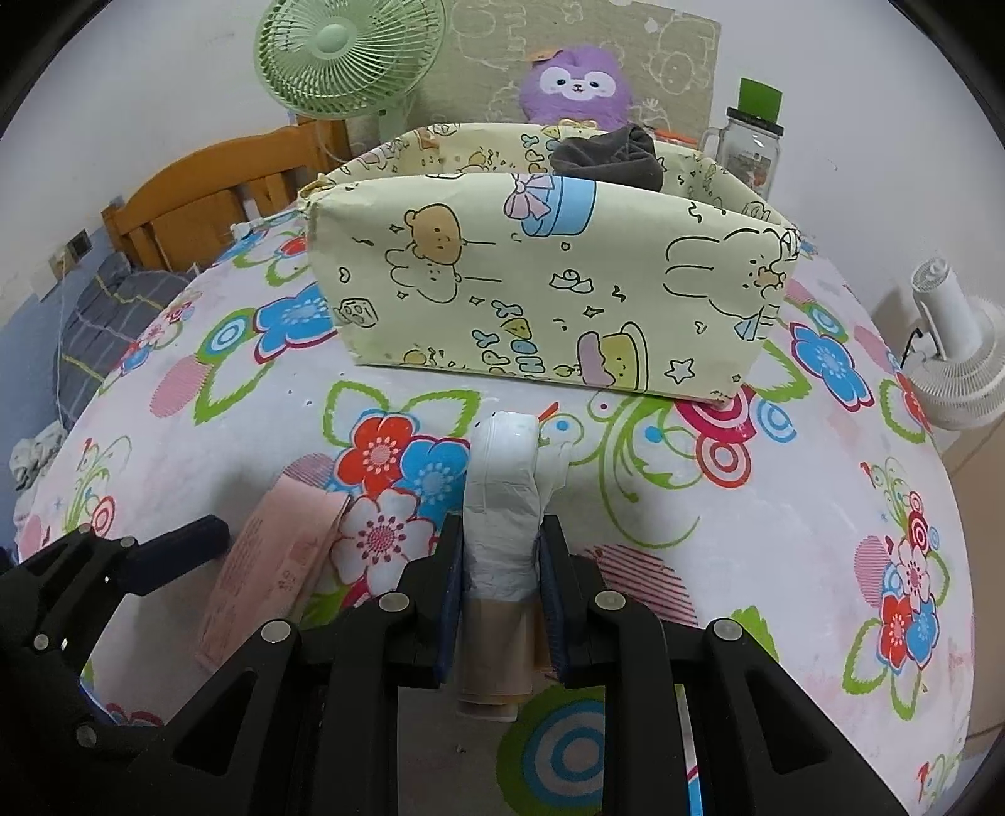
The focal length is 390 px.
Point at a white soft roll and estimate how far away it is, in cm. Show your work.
Pixel: (514, 477)
Edges: (463, 501), (543, 512)
Size in the image = √((543 - 463)² + (512 - 501)²) = 81 px
True size ≈ 2.5 cm
Depth = focal length · true size / size in the image = 390 · 2.5 / 81 = 12.0 cm
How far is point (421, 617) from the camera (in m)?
0.074
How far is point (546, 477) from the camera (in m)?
0.124
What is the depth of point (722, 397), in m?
0.161
